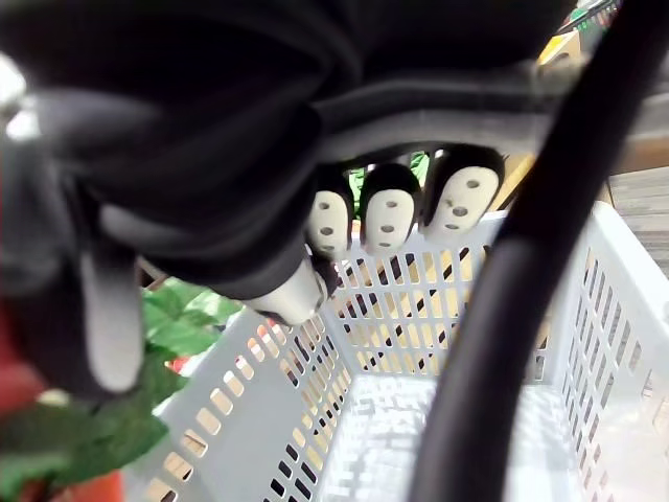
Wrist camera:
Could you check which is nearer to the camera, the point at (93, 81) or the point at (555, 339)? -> point at (93, 81)
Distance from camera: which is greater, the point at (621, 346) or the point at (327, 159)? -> point at (621, 346)
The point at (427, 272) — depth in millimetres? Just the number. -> 301
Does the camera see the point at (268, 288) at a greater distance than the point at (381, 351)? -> no
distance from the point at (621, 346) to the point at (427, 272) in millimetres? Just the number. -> 147
